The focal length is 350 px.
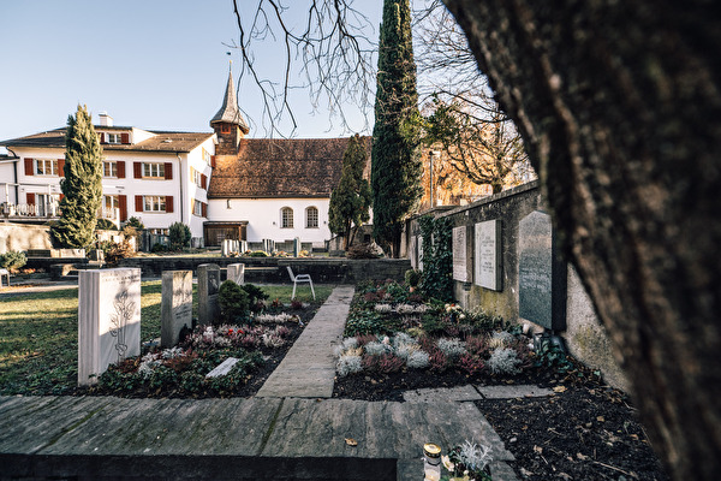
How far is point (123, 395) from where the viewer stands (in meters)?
3.38

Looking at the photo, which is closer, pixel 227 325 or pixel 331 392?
pixel 331 392

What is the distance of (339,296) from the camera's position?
32.2 ft

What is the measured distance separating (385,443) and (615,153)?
7.31ft

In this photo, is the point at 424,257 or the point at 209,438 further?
the point at 424,257

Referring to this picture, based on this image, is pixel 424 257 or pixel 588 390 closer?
pixel 588 390

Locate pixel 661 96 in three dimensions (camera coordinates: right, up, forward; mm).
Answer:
(412, 196, 474)

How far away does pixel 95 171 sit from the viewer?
21.9 meters

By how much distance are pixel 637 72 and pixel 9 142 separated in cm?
3943

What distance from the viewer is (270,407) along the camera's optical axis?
2.74 metres

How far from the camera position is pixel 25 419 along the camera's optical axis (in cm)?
260

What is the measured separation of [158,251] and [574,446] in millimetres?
22417

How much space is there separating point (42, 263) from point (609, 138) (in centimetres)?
2108

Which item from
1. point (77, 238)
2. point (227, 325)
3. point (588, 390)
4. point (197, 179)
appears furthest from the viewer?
point (197, 179)

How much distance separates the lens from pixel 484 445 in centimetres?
220

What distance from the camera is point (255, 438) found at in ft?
7.61

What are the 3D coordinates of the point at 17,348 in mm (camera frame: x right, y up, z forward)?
(-4924, -1543, 4977)

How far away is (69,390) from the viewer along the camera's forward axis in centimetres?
355

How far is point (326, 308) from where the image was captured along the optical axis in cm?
791

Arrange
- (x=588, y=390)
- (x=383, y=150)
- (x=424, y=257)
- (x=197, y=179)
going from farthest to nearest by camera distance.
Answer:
(x=197, y=179)
(x=383, y=150)
(x=424, y=257)
(x=588, y=390)

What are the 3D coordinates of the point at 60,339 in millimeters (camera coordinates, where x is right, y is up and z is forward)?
(-4708, -1557, 5445)

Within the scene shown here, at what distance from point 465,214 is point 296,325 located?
13.2 feet

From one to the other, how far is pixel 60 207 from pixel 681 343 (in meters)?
26.6
